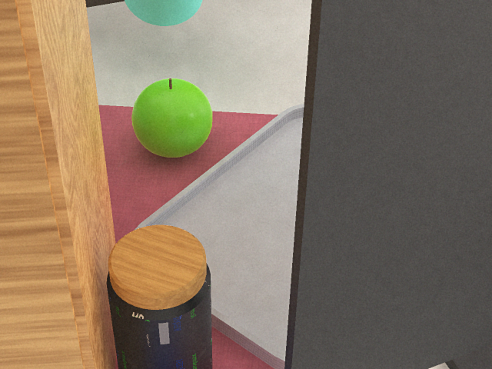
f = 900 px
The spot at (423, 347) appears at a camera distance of 0.554m.
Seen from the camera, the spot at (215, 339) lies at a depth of 0.687m.
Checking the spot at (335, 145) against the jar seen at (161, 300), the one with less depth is the spot at (335, 145).
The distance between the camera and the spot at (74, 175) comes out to 0.459m.
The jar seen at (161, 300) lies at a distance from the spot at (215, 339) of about 0.154m.
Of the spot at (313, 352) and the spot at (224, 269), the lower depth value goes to the spot at (313, 352).
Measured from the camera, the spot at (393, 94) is 0.394m away.
